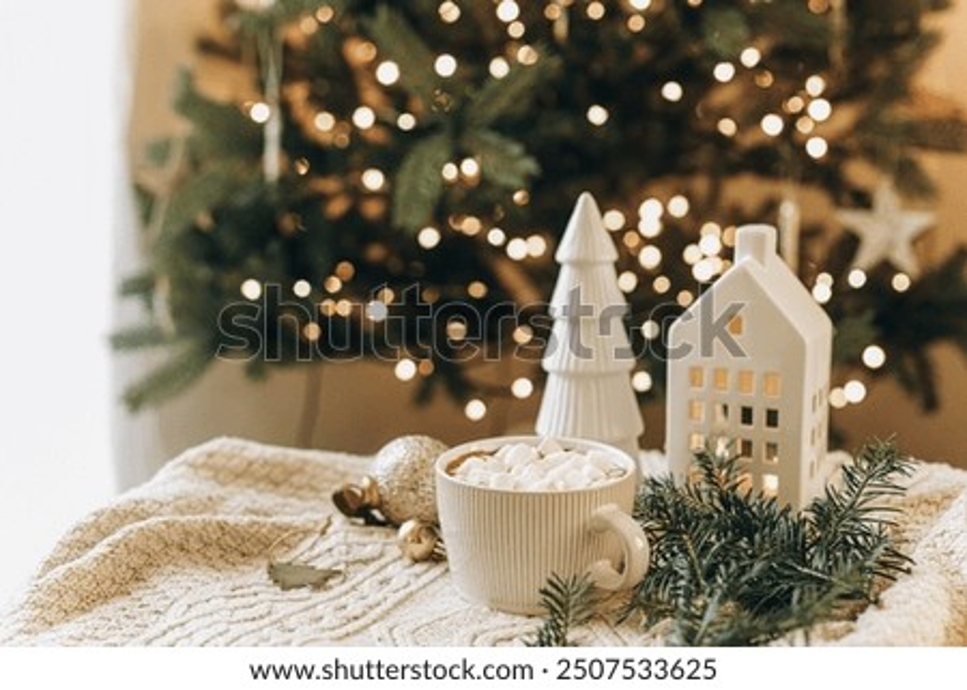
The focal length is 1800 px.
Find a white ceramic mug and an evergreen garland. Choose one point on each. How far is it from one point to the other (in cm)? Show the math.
White ceramic mug: pixel (538, 532), depth ≈ 107.4 cm
Evergreen garland: pixel (755, 553), depth ≈ 108.1 cm
Offset across the image ≈ 13.1 cm
Depth offset = 108.1 − 107.4 = 0.7 cm
Distance = √(offset across the image² + depth offset²) = √(13.1² + 0.7²) = 13.1 cm
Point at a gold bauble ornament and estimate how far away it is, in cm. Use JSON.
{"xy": [407, 478], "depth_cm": 121.8}
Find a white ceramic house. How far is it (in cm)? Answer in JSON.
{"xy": [755, 375], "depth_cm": 116.8}
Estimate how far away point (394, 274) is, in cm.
179.9
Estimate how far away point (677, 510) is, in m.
1.127
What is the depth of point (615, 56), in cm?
169.2
